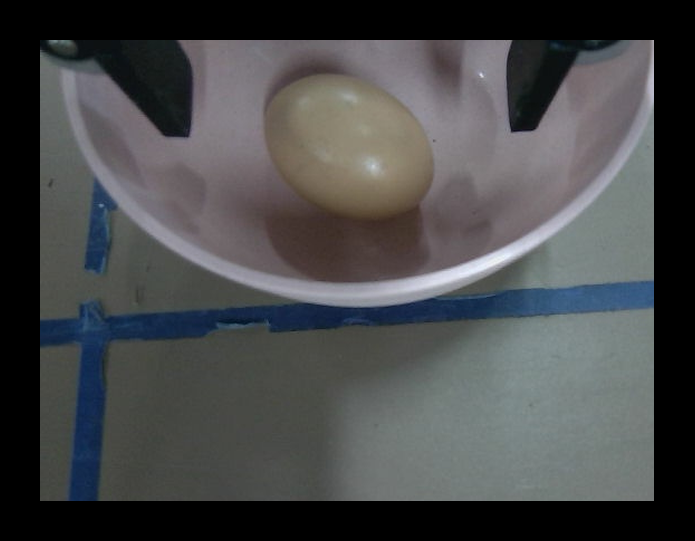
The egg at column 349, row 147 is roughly 2.3 inches across.
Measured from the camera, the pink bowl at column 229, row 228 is 6.7 inches away.
